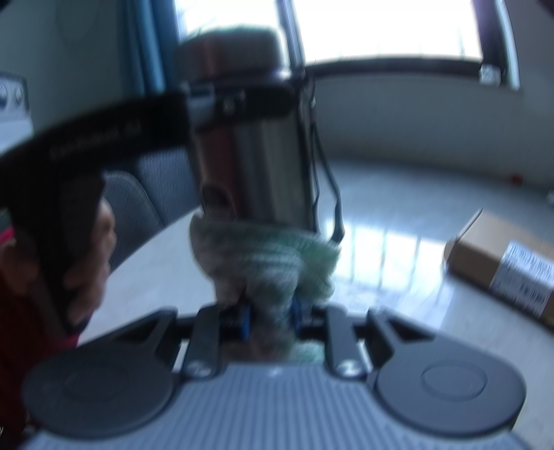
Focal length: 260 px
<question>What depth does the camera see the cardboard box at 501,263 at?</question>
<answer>8.0 in</answer>
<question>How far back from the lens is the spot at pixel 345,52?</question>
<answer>28.3 in</answer>
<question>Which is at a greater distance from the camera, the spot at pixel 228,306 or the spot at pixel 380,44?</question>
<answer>the spot at pixel 380,44</answer>
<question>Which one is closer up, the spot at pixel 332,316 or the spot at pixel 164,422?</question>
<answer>the spot at pixel 164,422</answer>
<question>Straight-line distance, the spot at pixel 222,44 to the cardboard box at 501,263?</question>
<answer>12.2 in</answer>
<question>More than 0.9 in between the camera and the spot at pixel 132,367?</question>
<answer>yes</answer>
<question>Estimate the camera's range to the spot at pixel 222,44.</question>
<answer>3.2 in</answer>
